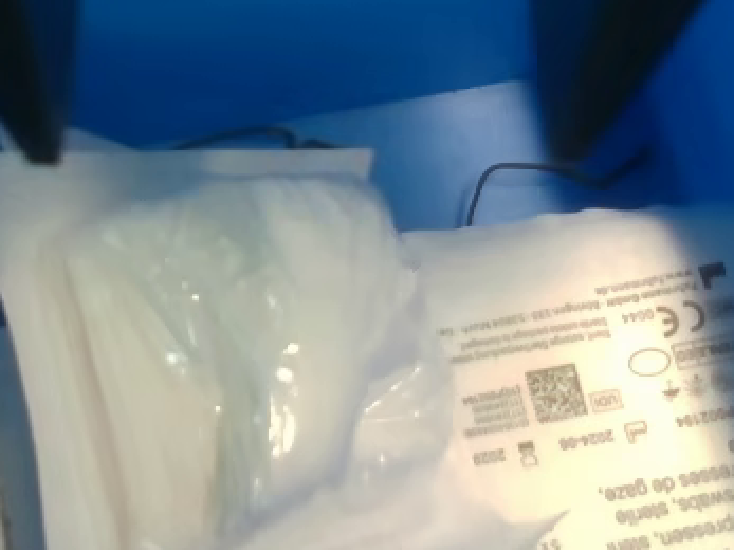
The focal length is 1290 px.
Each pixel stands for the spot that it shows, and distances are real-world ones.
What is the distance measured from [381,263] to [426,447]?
30mm

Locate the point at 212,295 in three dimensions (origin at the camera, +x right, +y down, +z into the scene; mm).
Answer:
(-22, 3, 186)

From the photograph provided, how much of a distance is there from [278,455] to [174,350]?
0.02 meters

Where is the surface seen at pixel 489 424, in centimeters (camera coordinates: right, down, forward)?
(1.9, 2.3, 20.8)

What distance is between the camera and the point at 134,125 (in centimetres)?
24.3

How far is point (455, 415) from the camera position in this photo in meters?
0.21

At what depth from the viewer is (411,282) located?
20.3 centimetres

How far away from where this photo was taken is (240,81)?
237mm

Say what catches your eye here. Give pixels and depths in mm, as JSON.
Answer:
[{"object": "wrapped bandage", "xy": [225, 400], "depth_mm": 183}]

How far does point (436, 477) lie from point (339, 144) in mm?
77

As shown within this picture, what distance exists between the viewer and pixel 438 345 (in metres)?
0.21

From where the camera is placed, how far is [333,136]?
0.834 feet

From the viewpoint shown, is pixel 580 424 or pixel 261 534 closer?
pixel 261 534

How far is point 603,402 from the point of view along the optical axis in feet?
0.69

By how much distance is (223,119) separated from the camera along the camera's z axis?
0.25 m

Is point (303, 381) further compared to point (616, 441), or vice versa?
point (616, 441)

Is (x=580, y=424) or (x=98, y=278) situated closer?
(x=98, y=278)
